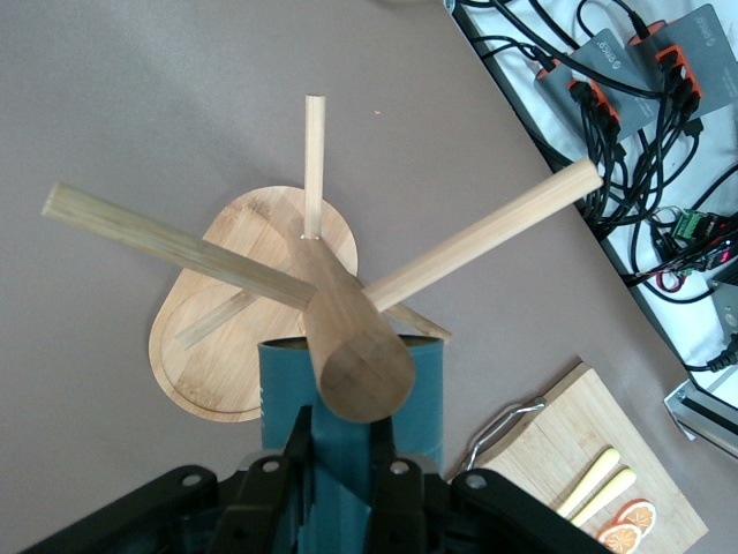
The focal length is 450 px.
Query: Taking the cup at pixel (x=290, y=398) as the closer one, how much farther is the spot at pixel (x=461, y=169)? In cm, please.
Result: 25 cm.
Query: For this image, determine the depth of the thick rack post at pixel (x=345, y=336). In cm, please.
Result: 12 cm.
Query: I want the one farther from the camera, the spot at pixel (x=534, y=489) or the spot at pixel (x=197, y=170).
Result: The spot at pixel (x=534, y=489).
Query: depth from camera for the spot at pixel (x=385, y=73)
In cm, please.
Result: 37 cm.
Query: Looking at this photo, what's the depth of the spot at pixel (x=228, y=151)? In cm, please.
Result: 36 cm.
